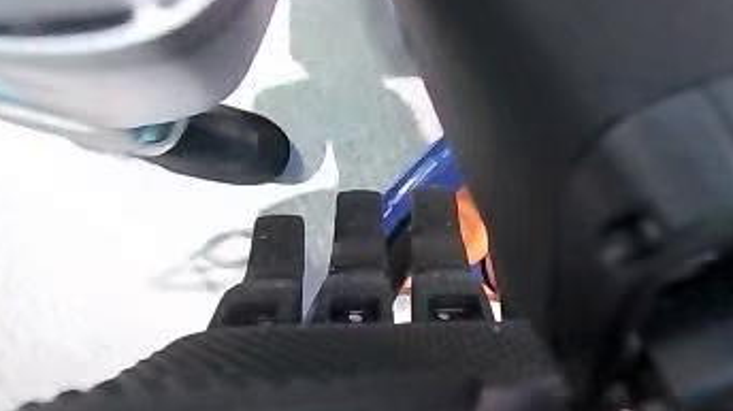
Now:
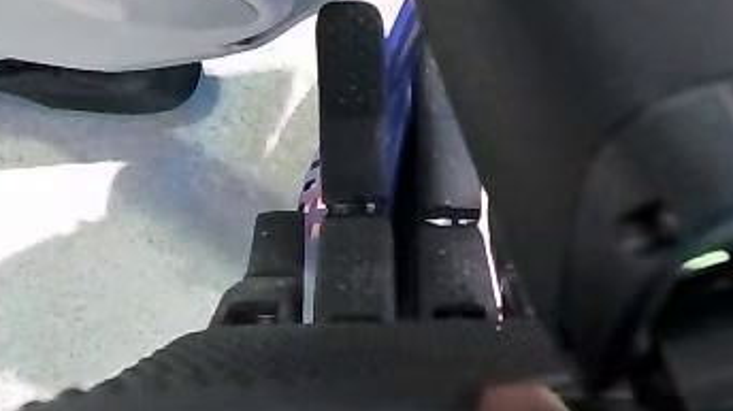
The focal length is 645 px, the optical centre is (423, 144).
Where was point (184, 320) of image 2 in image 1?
hidden
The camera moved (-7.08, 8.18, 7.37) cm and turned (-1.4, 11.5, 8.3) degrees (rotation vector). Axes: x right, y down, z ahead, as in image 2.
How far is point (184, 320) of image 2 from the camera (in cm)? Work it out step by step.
Same point in image 1: hidden, so can't triangulate
Depth ≈ 47.2 cm
